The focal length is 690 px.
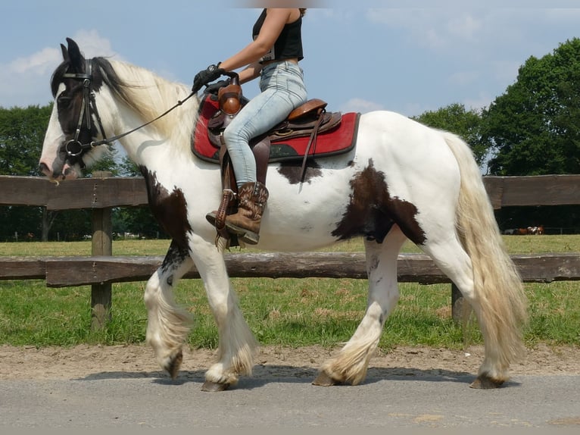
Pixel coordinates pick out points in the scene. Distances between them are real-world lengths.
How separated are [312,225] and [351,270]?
209cm

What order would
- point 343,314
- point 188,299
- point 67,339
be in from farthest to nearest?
point 188,299
point 343,314
point 67,339

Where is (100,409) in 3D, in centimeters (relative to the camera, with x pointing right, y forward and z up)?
(-122, 444, -124)

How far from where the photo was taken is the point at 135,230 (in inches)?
2421

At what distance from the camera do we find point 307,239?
17.2 feet

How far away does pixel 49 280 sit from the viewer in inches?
284

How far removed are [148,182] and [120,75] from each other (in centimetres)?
95

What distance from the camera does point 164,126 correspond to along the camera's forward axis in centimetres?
551

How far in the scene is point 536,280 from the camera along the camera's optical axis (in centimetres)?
706

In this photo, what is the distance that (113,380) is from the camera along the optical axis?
5348 mm

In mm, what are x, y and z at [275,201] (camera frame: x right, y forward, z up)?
(-104, 5129, 121)

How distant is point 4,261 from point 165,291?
268 centimetres

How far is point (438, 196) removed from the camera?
5.14 meters

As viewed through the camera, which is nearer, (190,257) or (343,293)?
(190,257)

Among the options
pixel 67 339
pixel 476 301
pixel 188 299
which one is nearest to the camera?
pixel 476 301

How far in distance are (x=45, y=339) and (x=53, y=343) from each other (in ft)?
0.35

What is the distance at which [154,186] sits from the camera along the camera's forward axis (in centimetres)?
529

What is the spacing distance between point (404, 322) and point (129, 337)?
2972 mm

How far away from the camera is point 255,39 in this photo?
17.2 feet

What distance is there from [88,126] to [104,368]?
2.19 m

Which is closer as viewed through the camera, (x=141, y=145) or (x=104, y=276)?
(x=141, y=145)

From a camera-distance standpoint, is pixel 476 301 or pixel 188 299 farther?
pixel 188 299

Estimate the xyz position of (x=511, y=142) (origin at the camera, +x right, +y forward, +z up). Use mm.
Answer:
(19517, 60781, 6639)
